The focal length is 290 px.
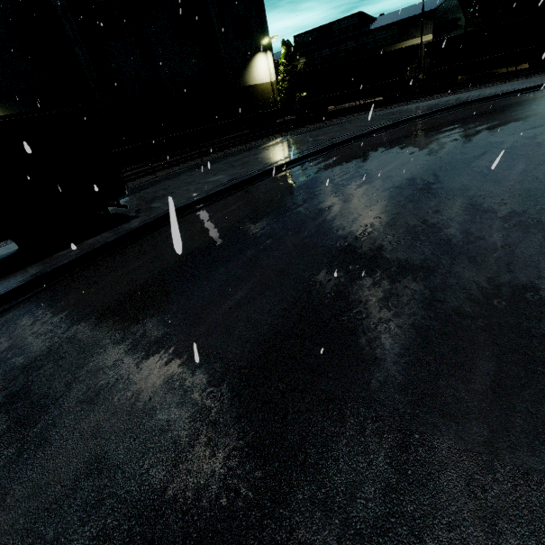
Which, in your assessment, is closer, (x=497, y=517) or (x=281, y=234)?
(x=497, y=517)

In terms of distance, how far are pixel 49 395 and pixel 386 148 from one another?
47.6 ft

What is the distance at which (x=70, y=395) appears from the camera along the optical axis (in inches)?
161

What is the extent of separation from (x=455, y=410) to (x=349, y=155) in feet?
41.9

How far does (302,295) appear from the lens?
5.03 m

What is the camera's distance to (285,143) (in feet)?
62.4

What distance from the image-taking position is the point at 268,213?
889 cm

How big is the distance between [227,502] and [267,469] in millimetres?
437

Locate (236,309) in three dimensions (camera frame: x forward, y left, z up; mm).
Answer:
(5050, 633, -639)

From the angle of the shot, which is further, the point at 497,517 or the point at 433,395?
the point at 433,395

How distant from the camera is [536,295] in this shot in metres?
3.97

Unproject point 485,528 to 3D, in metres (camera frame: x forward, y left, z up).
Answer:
(2.15, -1.58, -1.89)

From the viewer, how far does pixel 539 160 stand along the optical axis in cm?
814

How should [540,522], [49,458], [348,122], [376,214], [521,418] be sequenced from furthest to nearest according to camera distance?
[348,122] → [376,214] → [49,458] → [521,418] → [540,522]

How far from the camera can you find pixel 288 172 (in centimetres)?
1301

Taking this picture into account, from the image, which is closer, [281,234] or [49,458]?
[49,458]

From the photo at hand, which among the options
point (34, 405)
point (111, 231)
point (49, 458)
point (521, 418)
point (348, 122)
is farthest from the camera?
point (348, 122)

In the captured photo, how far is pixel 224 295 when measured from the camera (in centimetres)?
552

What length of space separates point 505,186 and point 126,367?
30.2 feet

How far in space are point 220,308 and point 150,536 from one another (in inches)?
123

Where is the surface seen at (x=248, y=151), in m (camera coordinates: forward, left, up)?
(20.46, 1.74, 8.62)

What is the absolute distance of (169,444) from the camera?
319 centimetres

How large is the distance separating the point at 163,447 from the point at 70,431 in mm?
1367
